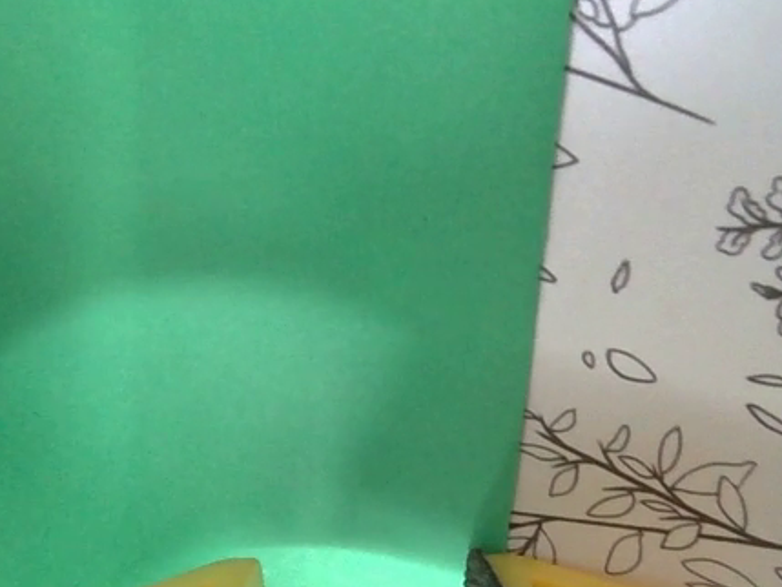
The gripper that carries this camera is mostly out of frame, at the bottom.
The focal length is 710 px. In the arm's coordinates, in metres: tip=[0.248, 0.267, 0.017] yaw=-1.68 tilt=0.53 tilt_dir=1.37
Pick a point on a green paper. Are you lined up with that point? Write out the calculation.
Green paper: pixel (168, 216)
Where the gripper would land: (381, 572)
Offset right in the picture ≈ -0.028 m
Offset up in the picture ≈ 0.046 m
Picture right, in the arm's axes = (cos(yaw), sin(yaw)) = (cos(-1.68), sin(-1.68)) = (-0.109, -0.994)
Picture up, in the arm's axes = (-sin(yaw), cos(yaw)) = (0.994, -0.109)
Move = offset right · picture right + offset up · picture up = -0.028 · (-0.109, -0.994) + 0.046 · (0.994, -0.109) = (0.049, 0.023) m
New position = tip + move = (0.248, 0.267) + (0.049, 0.023) = (0.297, 0.290) m
Distance to move = √(0.049² + 0.023²) = 0.054 m
Lined up (within 0.02 m)? 0.054 ≥ 0.02, so no
